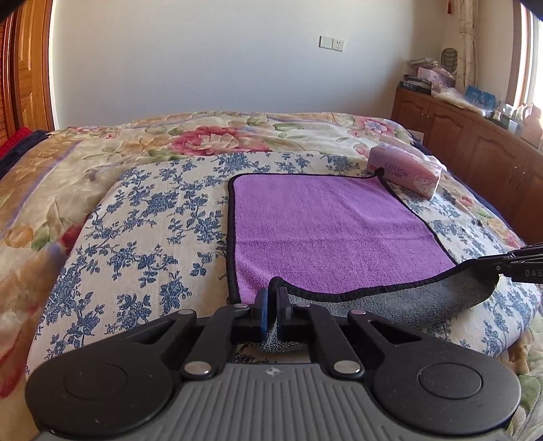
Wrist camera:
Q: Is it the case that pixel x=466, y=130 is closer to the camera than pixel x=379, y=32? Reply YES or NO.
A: YES
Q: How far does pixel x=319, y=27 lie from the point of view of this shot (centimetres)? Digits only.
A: 115.4
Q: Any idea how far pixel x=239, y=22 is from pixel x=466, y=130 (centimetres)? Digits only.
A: 140.5
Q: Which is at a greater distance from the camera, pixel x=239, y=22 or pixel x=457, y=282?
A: pixel x=239, y=22
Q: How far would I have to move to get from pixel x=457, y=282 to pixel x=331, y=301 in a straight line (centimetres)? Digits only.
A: 14.9
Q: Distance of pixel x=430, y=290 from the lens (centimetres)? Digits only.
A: 21.4
